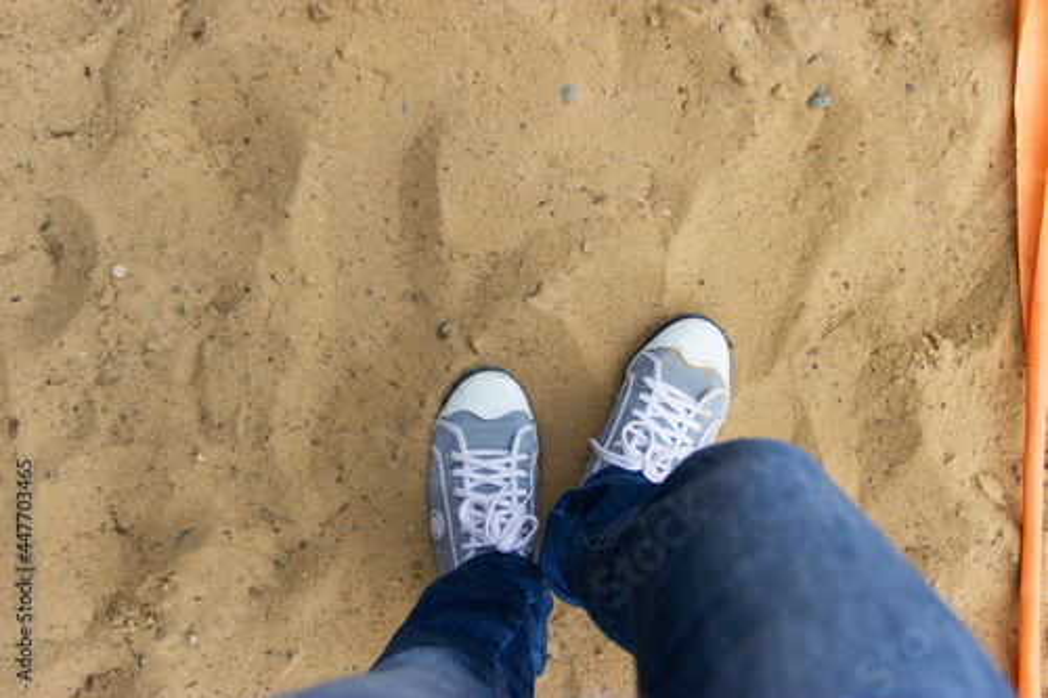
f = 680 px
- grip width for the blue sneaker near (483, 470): 10.9 centimeters
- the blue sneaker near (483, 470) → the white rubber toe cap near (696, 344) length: 25.3 centimeters
